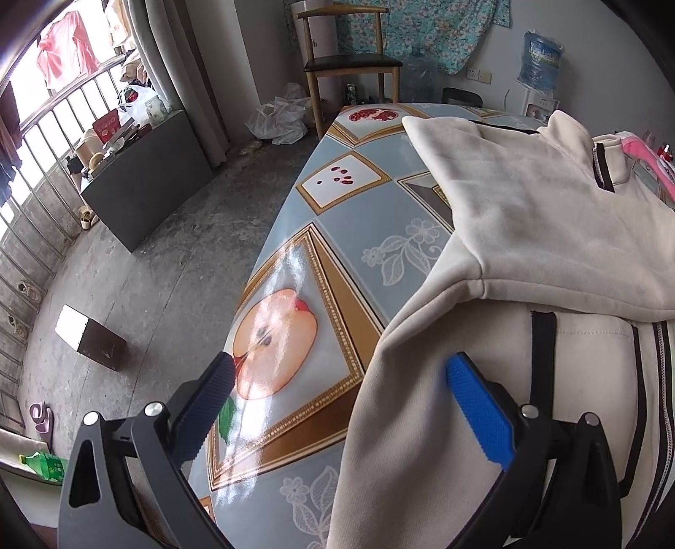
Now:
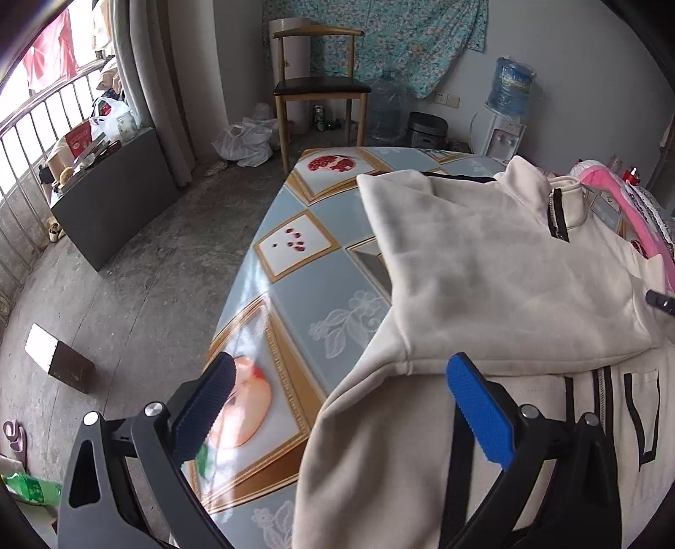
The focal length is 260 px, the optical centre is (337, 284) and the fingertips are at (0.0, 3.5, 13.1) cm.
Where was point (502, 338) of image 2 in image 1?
[573, 269]
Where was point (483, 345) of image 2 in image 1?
[555, 273]
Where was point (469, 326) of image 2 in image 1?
[538, 253]
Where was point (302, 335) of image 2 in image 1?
[354, 262]
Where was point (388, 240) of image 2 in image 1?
[443, 170]
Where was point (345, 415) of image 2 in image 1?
[410, 344]
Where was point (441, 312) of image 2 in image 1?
[509, 235]
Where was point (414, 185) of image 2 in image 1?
[461, 128]
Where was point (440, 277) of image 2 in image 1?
[502, 204]
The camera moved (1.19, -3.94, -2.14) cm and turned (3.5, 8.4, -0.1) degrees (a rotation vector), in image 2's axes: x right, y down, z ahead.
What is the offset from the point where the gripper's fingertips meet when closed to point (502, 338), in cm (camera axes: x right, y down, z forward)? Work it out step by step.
Match in image 1: (573, 269)
Lens distortion: too large to triangulate
Estimated depth ≈ 15.4 cm
Right of the camera ≈ 11.6 cm
Down from the camera ≈ 3.8 cm
From the fingertips = (right, down, depth) - fingertips = (11.6, 3.8, 15.4) - (0.0, 3.5, 13.1) = (11.6, 0.3, 2.3) cm
Between the fingers? no
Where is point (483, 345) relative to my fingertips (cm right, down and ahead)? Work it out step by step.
Match in image 1: (555, 273)
Lens distortion: too large to triangulate
Estimated depth ≈ 14.9 cm
Right of the camera ≈ 9.6 cm
Down from the camera ≈ 4.0 cm
From the fingertips = (right, down, depth) - fingertips = (9.6, 4.0, 14.9) - (0.0, 3.5, 13.1) = (9.6, 0.5, 1.8) cm
Between the fingers? no
